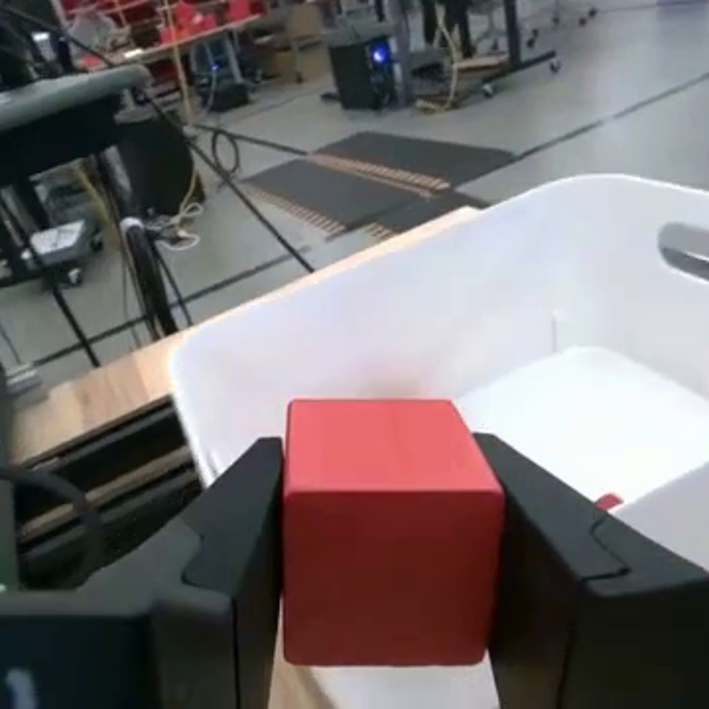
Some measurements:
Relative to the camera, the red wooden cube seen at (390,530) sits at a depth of 82 mm.
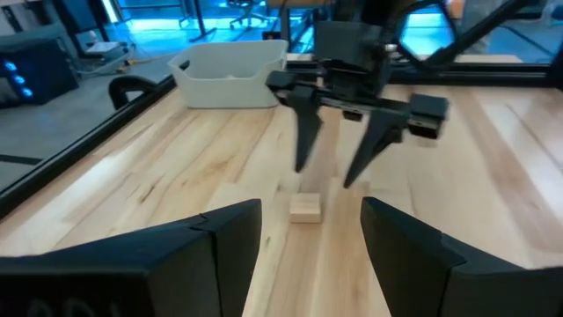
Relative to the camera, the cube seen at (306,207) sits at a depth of 289 mm.
